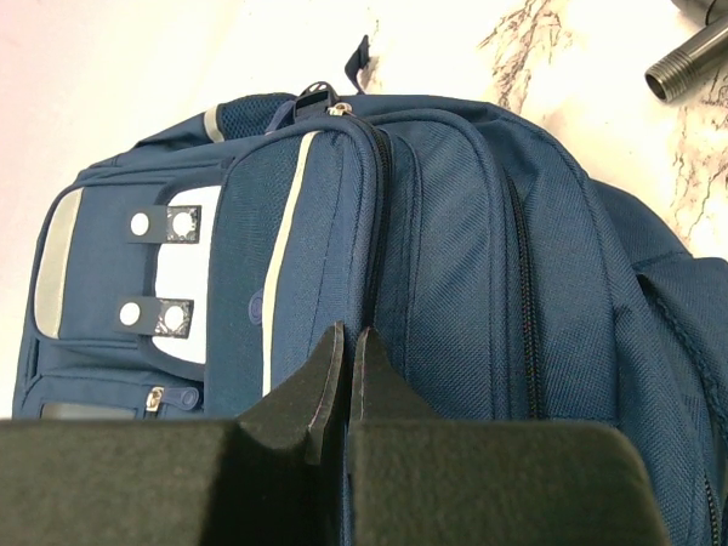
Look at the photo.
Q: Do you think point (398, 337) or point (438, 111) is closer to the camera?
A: Point (398, 337)
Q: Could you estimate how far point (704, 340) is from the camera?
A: Approx. 161 mm
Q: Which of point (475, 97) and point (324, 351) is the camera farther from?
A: Point (475, 97)
